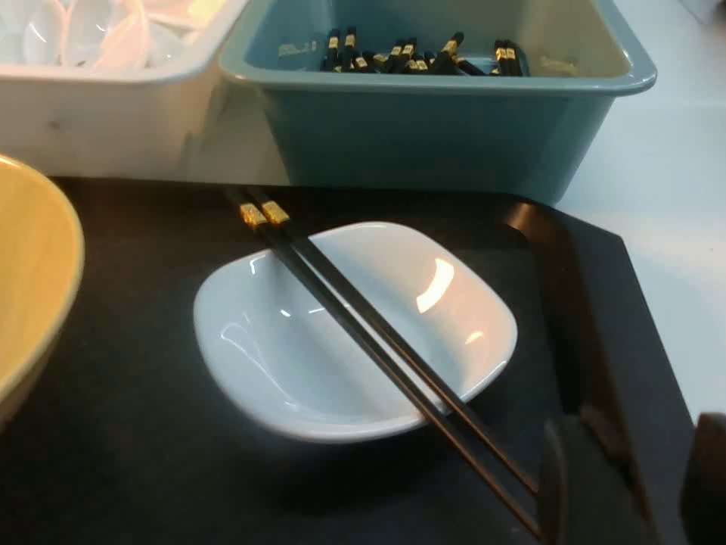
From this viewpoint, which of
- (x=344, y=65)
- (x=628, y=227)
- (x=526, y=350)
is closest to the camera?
(x=526, y=350)

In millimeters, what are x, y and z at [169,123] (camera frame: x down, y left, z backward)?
(-82, 107, -385)

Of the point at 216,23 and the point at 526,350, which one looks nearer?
the point at 526,350

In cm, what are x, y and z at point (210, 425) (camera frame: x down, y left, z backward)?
(6.3, 6.2, -28.3)

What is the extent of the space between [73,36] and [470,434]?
39.8 centimetres

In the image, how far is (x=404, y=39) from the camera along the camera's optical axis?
60.3 centimetres

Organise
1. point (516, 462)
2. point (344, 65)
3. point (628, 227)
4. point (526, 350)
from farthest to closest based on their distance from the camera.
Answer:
1. point (344, 65)
2. point (628, 227)
3. point (526, 350)
4. point (516, 462)

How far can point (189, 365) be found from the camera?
311mm

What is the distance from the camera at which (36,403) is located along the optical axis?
29.6 cm

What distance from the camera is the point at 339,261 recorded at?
0.331 metres

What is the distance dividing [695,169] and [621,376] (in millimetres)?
243

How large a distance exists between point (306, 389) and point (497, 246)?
148mm

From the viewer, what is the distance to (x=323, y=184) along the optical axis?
414 mm

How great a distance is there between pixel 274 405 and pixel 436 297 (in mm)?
93

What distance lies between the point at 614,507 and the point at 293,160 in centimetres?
33.7

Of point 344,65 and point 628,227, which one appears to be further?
point 344,65

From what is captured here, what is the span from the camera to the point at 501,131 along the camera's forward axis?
1.179 feet

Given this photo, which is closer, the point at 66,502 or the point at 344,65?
the point at 66,502

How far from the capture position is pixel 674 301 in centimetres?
34.4

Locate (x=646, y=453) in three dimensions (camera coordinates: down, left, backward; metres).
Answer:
(0.063, -0.098, -0.235)

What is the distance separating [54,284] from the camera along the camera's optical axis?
0.830 ft

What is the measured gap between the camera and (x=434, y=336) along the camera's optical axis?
305 mm

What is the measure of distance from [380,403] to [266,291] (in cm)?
7.8
